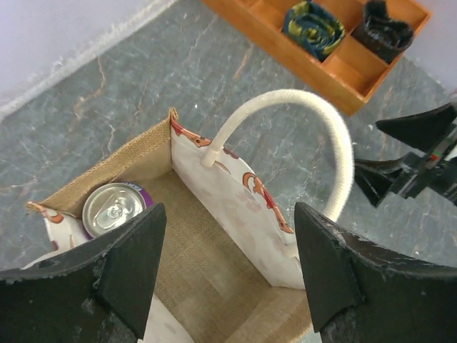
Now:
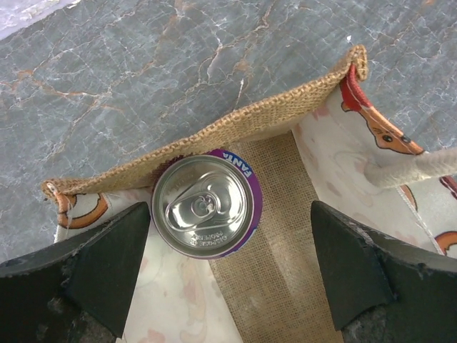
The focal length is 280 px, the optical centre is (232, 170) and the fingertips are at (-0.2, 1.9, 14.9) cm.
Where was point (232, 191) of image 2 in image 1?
[132, 201]
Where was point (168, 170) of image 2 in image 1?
[92, 194]
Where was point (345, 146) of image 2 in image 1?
[193, 156]
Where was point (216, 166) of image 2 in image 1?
[119, 189]
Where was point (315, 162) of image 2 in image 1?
[190, 179]
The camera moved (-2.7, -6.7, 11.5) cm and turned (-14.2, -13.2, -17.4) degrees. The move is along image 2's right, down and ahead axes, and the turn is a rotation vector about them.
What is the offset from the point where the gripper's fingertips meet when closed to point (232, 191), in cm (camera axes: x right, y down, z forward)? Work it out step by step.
Same point in image 1: (132, 201)
Lens distortion: small
Corrected for the turn = (132, 201) rotated by (14.2, 13.2, 17.4) degrees = (205, 111)
Disparity in y = 111 - 191 = -80 px
Pixels from centre = 111 - 170 = -59 px
Depth = (focal length * move down - pixels from centre * move ahead) / disparity = (280 * (-6.7) - (-59) * 11.5) / (-80) = (-1876 - (-678.5)) / (-80) = -1197.5 / (-80) = 15.0 cm
Right of the camera = (x - centre x) * depth / focal length = (232 - 232) * 15.0 / 280 = 0.0 cm
Down from the camera = (y - centre y) * depth / focal length = (191 - 170) * 15.0 / 280 = 1.1 cm
From the fingertips = (right, down, depth) - fingertips = (0.0, 1.1, 15.0) - (-0.2, 1.9, 14.9) = (0.2, -0.8, 0.1) cm
Would the fingertips close on that exact spot? maybe
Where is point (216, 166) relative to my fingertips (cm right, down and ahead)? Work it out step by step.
Same point in image 1: (119, 189)
Lens distortion: small
Corrected for the turn = (119, 189) rotated by (14.2, 13.2, 17.4) degrees = (196, 97)
Disparity in y = 97 - 166 = -69 px
Pixels from centre = 97 - 170 = -73 px
Depth = (focal length * move down - pixels from centre * move ahead) / disparity = (280 * (-6.7) - (-73) * 11.5) / (-69) = (-1876 - (-839.5)) / (-69) = -1036.5 / (-69) = 15.0 cm
Right of the camera = (x - centre x) * depth / focal length = (216 - 232) * 15.0 / 280 = -0.9 cm
Down from the camera = (y - centre y) * depth / focal length = (166 - 170) * 15.0 / 280 = -0.2 cm
From the fingertips = (right, down, depth) - fingertips = (-0.9, -0.2, 15.0) - (-0.2, 1.9, 14.9) = (-0.7, -2.1, 0.1) cm
Would the fingertips close on that exact spot? no
